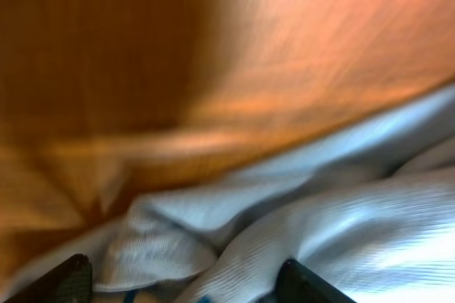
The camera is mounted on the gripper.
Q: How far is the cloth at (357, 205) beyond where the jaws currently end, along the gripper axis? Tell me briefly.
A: Approximately 0.5 centimeters.
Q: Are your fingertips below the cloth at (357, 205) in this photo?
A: Yes.
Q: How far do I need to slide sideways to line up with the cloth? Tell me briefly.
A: Something like 5.3 centimeters to the right.
